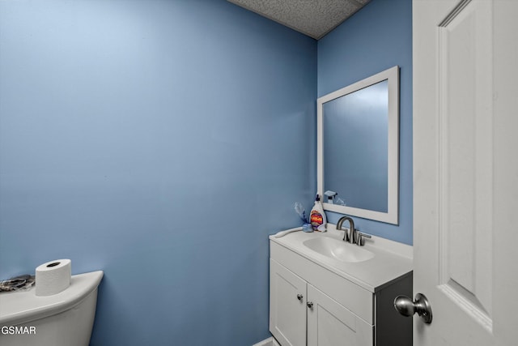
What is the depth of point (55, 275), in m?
0.811
